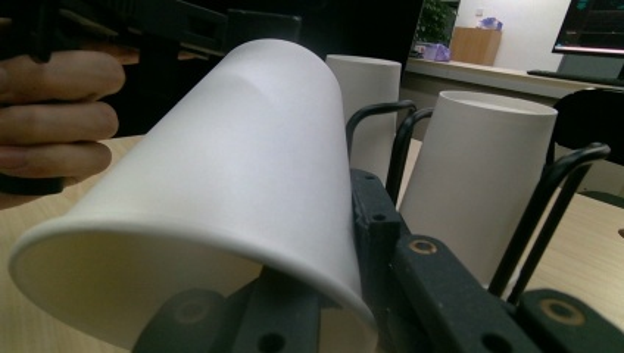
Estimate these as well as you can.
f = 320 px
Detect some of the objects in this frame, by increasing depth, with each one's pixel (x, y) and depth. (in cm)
- black chair: [586, 116]; 79.4 cm
- purple box: [433, 52]; 187.1 cm
- wooden cabinet: [477, 46]; 427.4 cm

